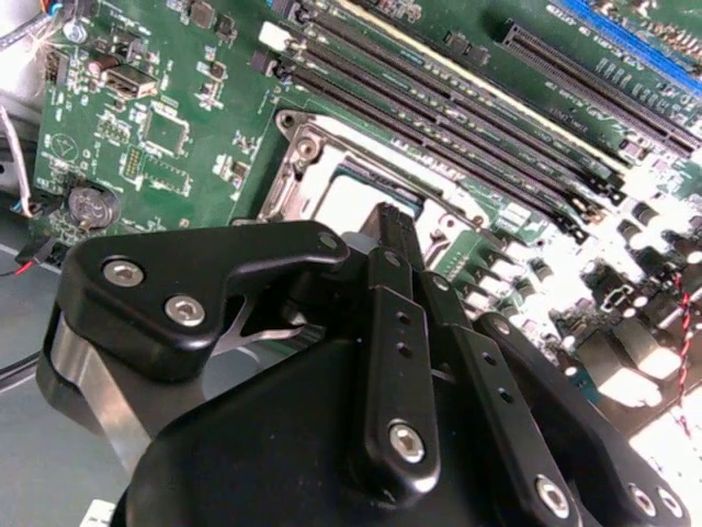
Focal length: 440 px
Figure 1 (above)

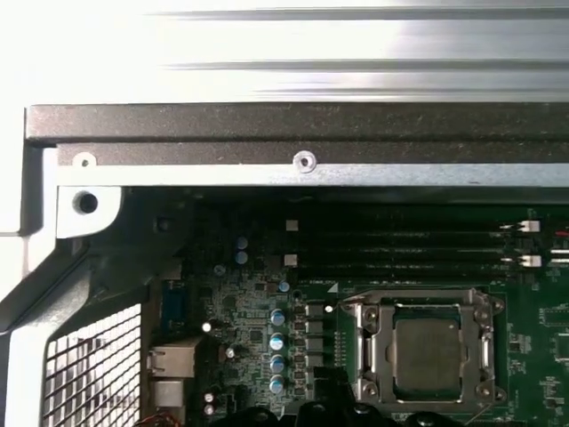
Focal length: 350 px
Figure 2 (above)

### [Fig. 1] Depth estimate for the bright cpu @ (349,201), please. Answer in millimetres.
186 millimeters.

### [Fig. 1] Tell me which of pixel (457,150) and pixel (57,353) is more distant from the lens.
Pixel (457,150).

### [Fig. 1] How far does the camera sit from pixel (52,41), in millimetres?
167 millimeters.

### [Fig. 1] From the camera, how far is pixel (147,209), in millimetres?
204 millimeters.

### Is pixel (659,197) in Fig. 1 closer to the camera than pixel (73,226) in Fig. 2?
No.

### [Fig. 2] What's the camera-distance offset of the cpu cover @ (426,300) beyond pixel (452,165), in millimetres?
141 millimeters.

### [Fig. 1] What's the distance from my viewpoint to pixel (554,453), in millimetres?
96 millimeters.

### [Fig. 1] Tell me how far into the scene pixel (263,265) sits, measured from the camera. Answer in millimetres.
96 millimeters.

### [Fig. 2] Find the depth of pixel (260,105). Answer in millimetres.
77 millimeters.

